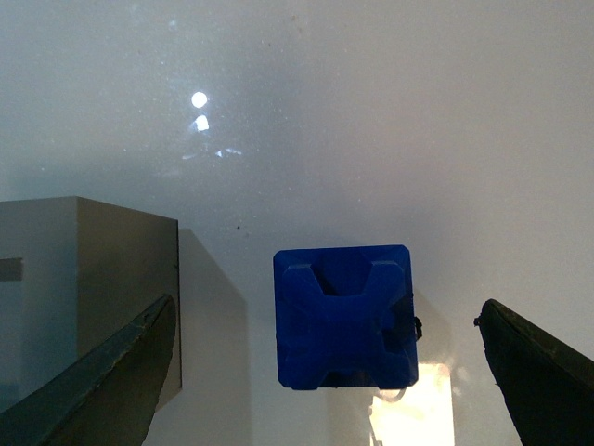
Check which of the spot at pixel (350, 265) and the spot at pixel (336, 136) is farther from the camera.
Answer: the spot at pixel (336, 136)
Check: the spot at pixel (393, 378) nearer than 2 inches to camera?
Answer: no
Which one's further back, the spot at pixel (21, 425) or the spot at pixel (180, 98)?
Answer: the spot at pixel (180, 98)
Please report the distance between the lens and the spot at pixel (225, 330).
Answer: ~7.4 inches
Give me the direct distance from the spot at pixel (393, 378) to the spot at pixel (324, 187).
Answer: ~4.3 inches
For this image, determine the depth of the spot at pixel (324, 187).
Answer: ~7.5 inches
Q: distance between the spot at pixel (225, 330) and the spot at pixel (21, 425)?
Answer: ~5.2 inches
